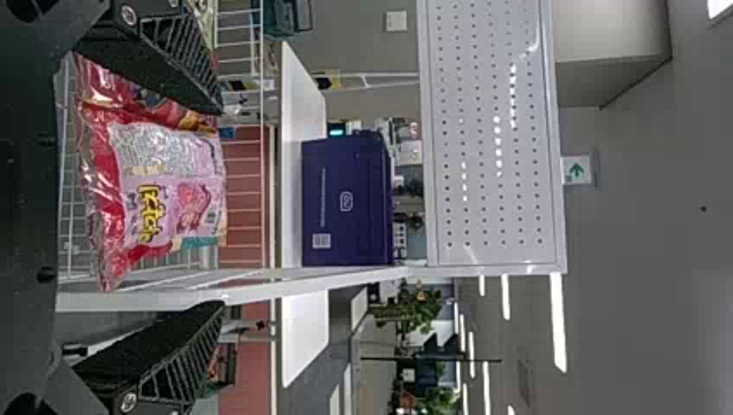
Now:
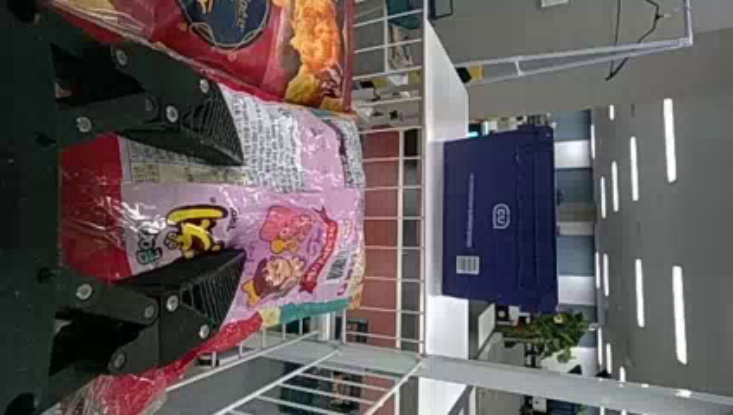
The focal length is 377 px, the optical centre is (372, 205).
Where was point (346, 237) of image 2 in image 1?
[215, 201]
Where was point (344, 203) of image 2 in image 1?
[214, 183]
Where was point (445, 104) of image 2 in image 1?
[302, 111]
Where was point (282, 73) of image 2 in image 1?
[177, 116]
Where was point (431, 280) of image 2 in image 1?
[292, 255]
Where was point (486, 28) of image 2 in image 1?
[342, 43]
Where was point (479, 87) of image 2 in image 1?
[338, 93]
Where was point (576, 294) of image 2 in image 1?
[435, 273]
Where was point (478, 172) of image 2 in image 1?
[328, 167]
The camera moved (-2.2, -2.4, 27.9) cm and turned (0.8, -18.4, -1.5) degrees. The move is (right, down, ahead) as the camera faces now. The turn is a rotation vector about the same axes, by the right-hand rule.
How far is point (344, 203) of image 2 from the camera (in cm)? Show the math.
Match in image 1: (214, 183)
Lens distortion: small
With the camera's turn undone = (214, 183) rotated by (-0.8, 18.4, 1.5) degrees = (344, 187)
Disparity in y = 187 - 203 = -16 px
Pixels from centre = 187 - 205 = -18 px
Depth = (focal length * move down - pixels from centre * move ahead) / disparity = (377 * (-2.4) - (-18) * 27.9) / (-16) = (-904.8 - (-502.2)) / (-16) = -402.6 / (-16) = 25.2 cm
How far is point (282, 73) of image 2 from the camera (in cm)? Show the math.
Match in image 1: (177, 116)
Lens distortion: small
With the camera's turn undone = (177, 116) rotated by (-0.8, 18.4, 1.5) degrees = (315, 127)
Disparity in y = 127 - 73 = 54 px
Pixels from centre = 127 - 205 = -78 px
Depth = (focal length * move down - pixels from centre * move ahead) / disparity = (377 * (-2.4) - (-78) * 27.9) / 54 = (-904.8 - (-2176.2)) / 54 = 1271.4 / 54 = 23.5 cm
